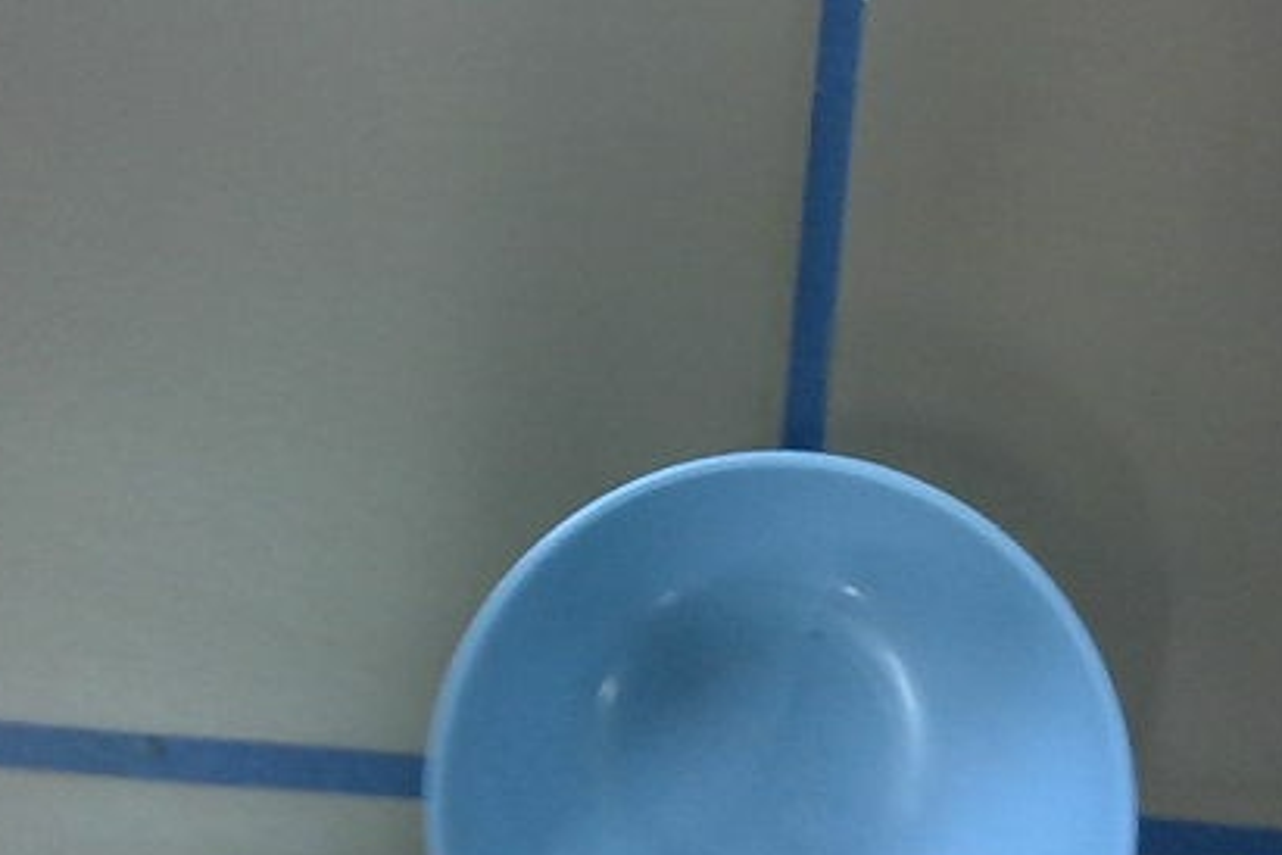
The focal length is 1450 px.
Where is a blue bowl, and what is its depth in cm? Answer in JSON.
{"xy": [784, 762], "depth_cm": 32.3}
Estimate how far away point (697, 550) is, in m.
0.308
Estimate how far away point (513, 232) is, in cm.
32.8
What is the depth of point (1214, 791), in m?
0.337
